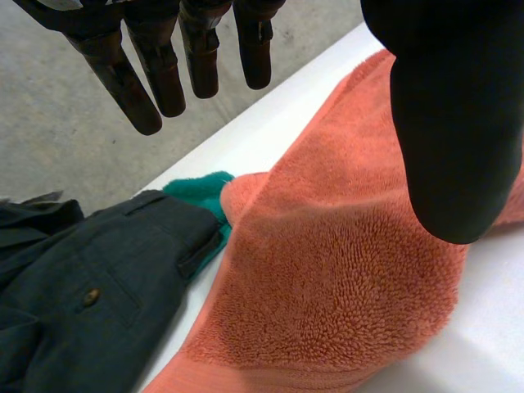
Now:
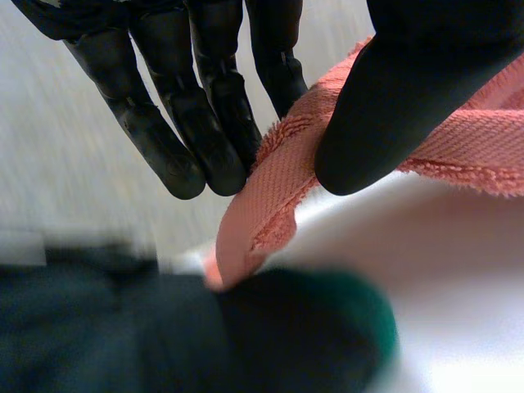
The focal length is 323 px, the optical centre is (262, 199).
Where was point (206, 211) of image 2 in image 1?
[128, 156]
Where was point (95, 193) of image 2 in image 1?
[19, 165]
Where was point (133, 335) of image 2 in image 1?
[56, 254]
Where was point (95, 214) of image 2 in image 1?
[26, 183]
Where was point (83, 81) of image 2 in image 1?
out of view
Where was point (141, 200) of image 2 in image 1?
[64, 160]
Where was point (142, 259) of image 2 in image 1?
[62, 205]
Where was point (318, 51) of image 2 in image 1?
out of view
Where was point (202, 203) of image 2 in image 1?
[122, 149]
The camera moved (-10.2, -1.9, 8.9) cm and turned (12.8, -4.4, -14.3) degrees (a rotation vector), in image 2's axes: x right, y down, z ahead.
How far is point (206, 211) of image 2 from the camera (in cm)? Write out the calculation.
Same point in image 1: (128, 156)
Lens distortion: small
Without the rotation = (128, 156) rotated by (-12.8, 4.4, 14.3) degrees = (163, 200)
Disparity in x = 163 - 206 = -43 px
Pixels from centre = 163 - 262 = -99 px
Depth = (focal length * move right - pixels from centre * move ahead) / disparity = (323 * (-10.2) - (-99) * 8.9) / (-43) = (-3294.6 - (-881.1)) / (-43) = -2413.5 / (-43) = 56.1 cm
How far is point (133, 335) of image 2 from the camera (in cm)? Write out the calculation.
Same point in image 1: (56, 254)
Lens distortion: small
Without the rotation = (56, 254) rotated by (-12.8, 4.4, 14.3) degrees = (65, 276)
Disparity in x = 65 - 133 = -68 px
Pixels from centre = 65 - 262 = -197 px
Depth = (focal length * move right - pixels from centre * move ahead) / disparity = (323 * (-10.2) - (-197) * 8.9) / (-68) = (-3294.6 - (-1753.3)) / (-68) = -1541.3 / (-68) = 22.7 cm
